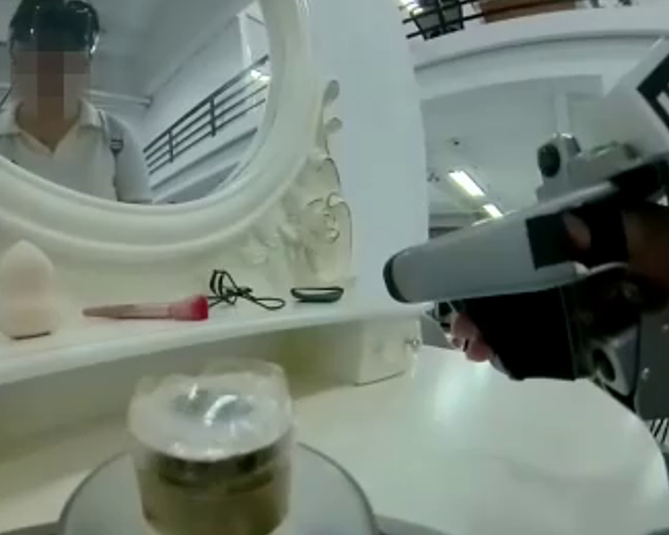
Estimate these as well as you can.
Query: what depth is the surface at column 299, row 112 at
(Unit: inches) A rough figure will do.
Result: 17 inches
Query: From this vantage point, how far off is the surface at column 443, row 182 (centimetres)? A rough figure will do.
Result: 502 centimetres
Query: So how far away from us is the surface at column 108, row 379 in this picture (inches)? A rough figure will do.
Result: 8 inches
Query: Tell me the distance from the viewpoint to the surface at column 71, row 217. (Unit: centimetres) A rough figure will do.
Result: 18 centimetres
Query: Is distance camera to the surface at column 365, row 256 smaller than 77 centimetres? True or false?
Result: True
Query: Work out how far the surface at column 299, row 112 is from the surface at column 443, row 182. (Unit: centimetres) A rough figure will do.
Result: 499 centimetres
